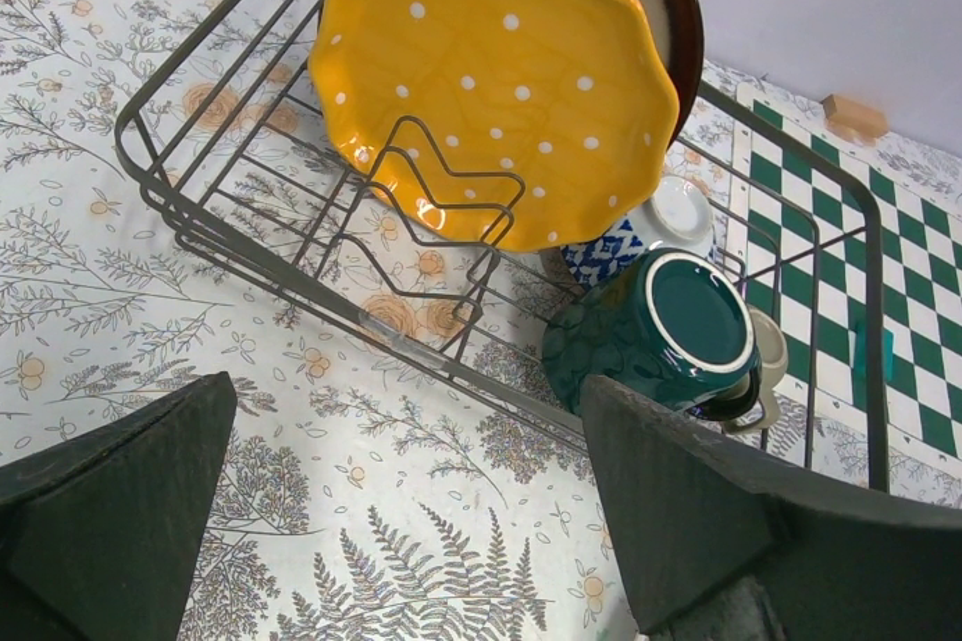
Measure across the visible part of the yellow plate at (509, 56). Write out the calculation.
Actual span ≈ 19.2 cm
Edges: (324, 112), (676, 112)
Span in pixels = 676 - 324 = 352 px
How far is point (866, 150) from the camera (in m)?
0.636
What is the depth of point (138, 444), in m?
0.098
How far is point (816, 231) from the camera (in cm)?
54.6
